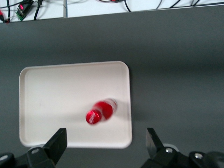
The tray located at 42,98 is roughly 15.0 in across.
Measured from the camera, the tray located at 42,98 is 17.9 in away.
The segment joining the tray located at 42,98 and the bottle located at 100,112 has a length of 11.1 in.
